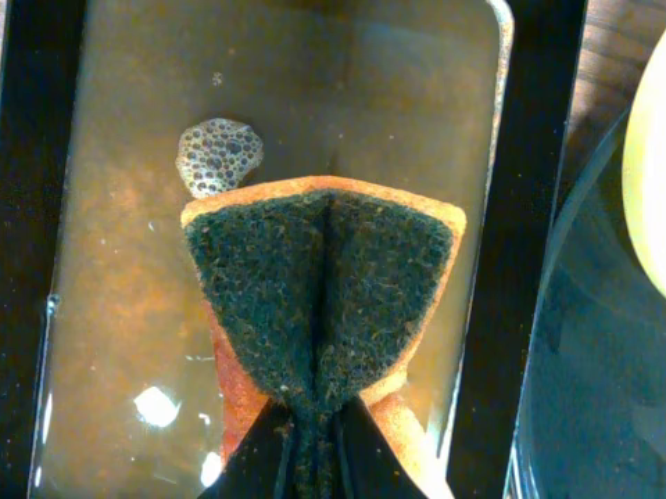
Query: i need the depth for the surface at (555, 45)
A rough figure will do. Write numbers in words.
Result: eighteen centimetres
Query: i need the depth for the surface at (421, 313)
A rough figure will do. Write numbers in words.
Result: nine centimetres
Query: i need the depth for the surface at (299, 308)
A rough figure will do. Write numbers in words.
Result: nine centimetres
